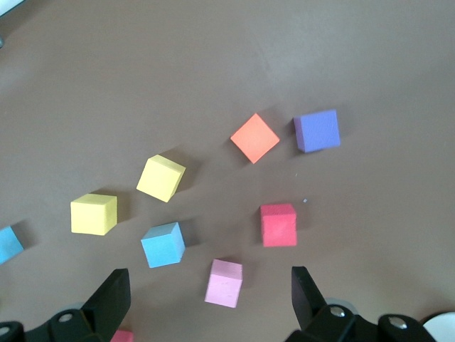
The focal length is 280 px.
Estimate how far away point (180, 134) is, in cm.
53.1
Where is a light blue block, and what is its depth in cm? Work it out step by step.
Pixel: (163, 244)
Edges: (158, 225), (168, 264)
Size in the image = √((168 − 158)² + (264 − 225)²) = 40 px
True size ≈ 7.9 cm
Depth = focal length × true size ÷ size in the image = 280 × 7.9 ÷ 40 = 55.3 cm
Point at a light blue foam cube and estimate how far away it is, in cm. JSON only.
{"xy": [11, 247], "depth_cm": 57.8}
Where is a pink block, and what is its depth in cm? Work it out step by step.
Pixel: (279, 217)
Edges: (277, 204), (279, 246)
Size in the image = √((279 − 277)² + (246 − 204)²) = 42 px
True size ≈ 7.7 cm
Depth = focal length × true size ÷ size in the image = 280 × 7.7 ÷ 42 = 51.3 cm
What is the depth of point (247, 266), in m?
0.581
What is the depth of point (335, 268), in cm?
57.4
